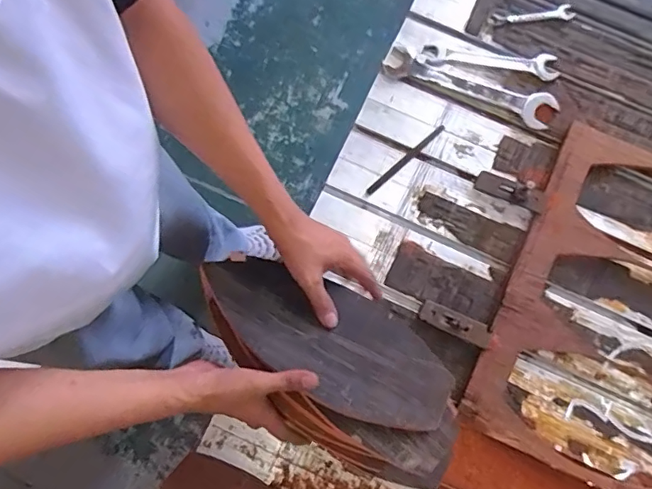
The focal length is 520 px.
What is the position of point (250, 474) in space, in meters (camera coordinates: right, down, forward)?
(-0.096, 0.292, 0.657)

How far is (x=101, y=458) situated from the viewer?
1.33 metres

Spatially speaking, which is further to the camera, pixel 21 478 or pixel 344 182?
pixel 21 478

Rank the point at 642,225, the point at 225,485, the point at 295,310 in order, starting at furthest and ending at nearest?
the point at 642,225
the point at 225,485
the point at 295,310

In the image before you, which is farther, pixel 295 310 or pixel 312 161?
pixel 312 161

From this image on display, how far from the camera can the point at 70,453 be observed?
52.26 inches

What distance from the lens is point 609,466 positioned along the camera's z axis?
0.66 metres

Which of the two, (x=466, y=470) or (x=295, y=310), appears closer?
(x=295, y=310)

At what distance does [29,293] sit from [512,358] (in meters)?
0.57

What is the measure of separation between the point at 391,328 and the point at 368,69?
117.6 cm

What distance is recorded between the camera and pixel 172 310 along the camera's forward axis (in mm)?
1224

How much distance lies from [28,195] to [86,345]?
0.40 m

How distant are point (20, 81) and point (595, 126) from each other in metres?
0.73

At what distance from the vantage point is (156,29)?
1.433 feet

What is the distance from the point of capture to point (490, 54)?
76.9 centimetres

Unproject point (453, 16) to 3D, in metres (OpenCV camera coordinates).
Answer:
(0.195, -0.348, 0.793)

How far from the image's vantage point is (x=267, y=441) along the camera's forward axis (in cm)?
66.8

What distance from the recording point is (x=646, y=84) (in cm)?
76.7

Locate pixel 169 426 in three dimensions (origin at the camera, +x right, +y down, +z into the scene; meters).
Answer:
(-0.417, 0.488, 1.385)

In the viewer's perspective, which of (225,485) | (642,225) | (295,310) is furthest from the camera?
(642,225)

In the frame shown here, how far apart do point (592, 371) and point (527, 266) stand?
0.16m

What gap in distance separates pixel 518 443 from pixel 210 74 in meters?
0.56

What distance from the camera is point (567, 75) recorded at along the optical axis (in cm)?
76.7
